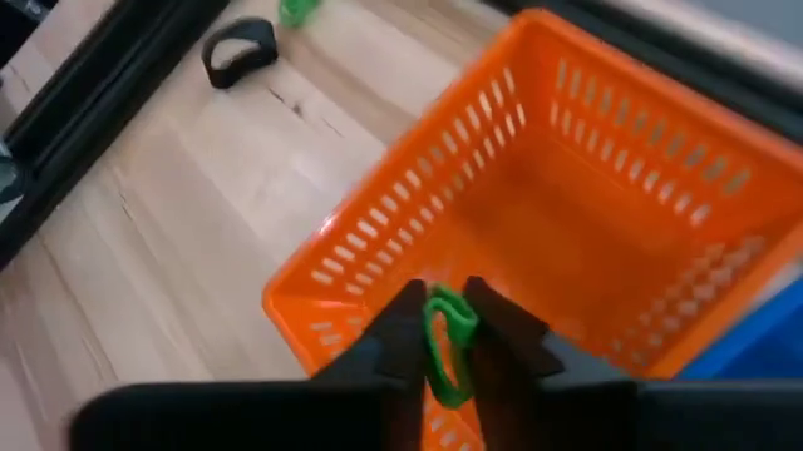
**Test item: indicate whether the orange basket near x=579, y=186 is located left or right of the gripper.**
right

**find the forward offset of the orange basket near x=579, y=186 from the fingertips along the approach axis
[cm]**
around 8.2cm

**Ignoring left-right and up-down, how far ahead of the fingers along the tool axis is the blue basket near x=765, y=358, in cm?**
around 2.4cm

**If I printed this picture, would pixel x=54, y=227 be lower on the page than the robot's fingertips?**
no

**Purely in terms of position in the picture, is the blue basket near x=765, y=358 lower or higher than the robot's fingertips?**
lower

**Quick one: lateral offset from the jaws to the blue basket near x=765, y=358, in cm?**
right: 11.7cm

